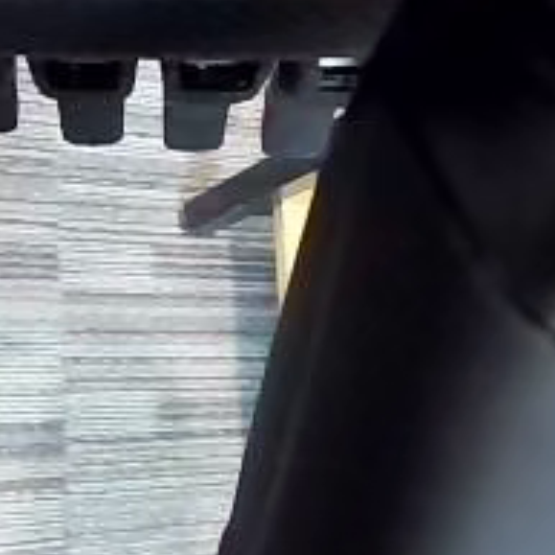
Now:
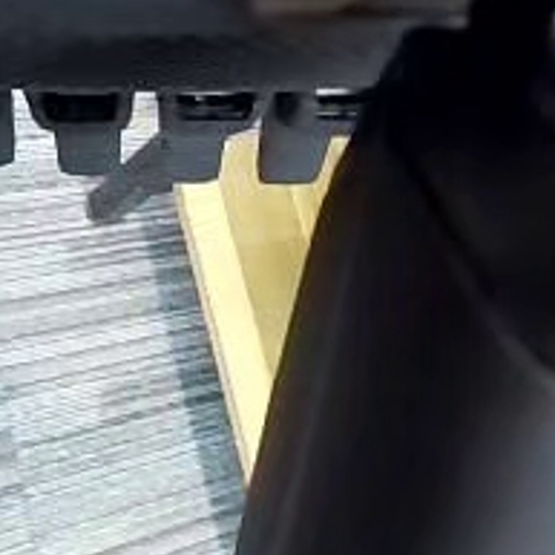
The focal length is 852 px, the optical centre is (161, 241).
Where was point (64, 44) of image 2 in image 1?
on the gripper
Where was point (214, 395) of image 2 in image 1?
hidden
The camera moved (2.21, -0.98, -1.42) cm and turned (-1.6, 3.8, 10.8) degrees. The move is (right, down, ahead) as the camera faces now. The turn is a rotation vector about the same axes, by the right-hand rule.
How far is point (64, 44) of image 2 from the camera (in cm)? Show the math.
Same point in image 1: it moves with the camera, so can't triangulate
Estimated depth ≈ 6.8 cm
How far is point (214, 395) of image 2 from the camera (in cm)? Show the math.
Same point in image 1: hidden, so can't triangulate
Estimated depth ≈ 66.5 cm
